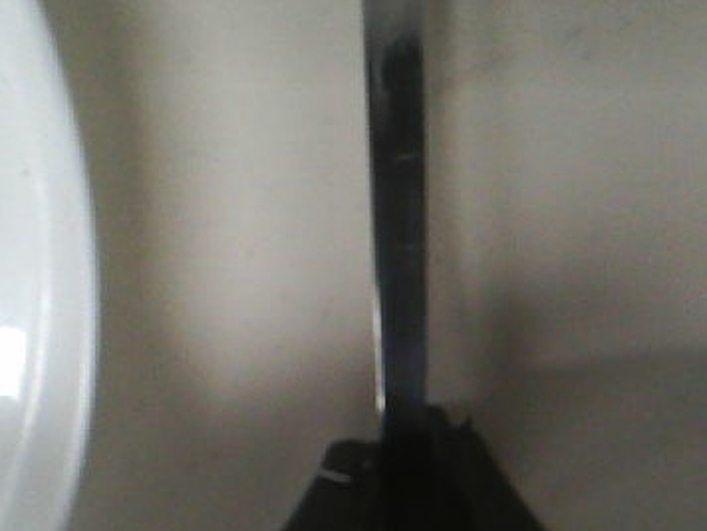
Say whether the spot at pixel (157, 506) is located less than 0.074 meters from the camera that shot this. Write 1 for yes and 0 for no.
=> 0
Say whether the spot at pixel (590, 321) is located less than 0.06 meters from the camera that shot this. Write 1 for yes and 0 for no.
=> 0
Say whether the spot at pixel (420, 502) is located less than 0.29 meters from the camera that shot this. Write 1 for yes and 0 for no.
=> 1
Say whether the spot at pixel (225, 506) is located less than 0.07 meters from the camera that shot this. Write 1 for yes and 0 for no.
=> 0
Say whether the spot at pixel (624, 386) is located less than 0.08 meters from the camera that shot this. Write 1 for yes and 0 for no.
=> 0
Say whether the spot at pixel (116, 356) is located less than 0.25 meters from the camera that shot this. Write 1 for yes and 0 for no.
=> 1
